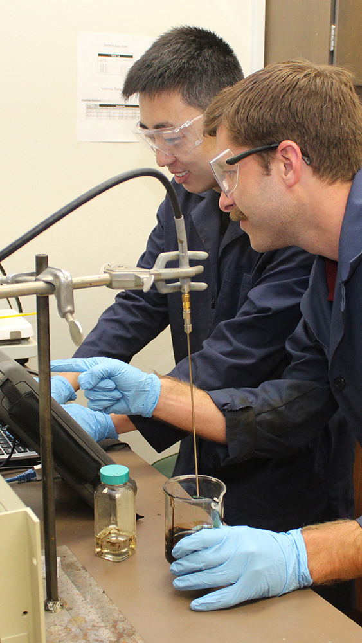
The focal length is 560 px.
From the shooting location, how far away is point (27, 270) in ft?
7.65

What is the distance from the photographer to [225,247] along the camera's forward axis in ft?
5.25

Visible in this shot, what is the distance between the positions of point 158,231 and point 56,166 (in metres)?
0.70

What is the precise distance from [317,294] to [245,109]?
1.47 feet

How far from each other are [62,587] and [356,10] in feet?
6.88

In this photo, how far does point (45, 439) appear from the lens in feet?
2.49

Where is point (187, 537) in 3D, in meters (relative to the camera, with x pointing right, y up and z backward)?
(0.01, -0.33, -0.85)

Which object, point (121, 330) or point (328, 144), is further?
point (121, 330)

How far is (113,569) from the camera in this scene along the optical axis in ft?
2.85

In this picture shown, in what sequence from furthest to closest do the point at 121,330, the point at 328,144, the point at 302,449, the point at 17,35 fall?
the point at 17,35
the point at 121,330
the point at 302,449
the point at 328,144

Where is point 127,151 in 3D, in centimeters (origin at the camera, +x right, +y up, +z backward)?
(-23, 74, -241)

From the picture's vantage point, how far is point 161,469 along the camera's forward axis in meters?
1.99

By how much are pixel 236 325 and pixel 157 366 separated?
4.02ft

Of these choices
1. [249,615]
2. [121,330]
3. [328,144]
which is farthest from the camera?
[121,330]

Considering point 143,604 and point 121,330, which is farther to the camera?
point 121,330

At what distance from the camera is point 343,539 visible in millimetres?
961

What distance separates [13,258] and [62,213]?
160 centimetres

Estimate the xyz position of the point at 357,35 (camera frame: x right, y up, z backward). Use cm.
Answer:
(65, 105, -204)

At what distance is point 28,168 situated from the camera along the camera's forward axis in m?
2.25

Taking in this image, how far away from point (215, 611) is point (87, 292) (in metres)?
1.77

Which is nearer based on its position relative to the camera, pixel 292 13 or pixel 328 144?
pixel 328 144

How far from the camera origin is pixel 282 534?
96 cm

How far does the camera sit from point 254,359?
4.62 ft
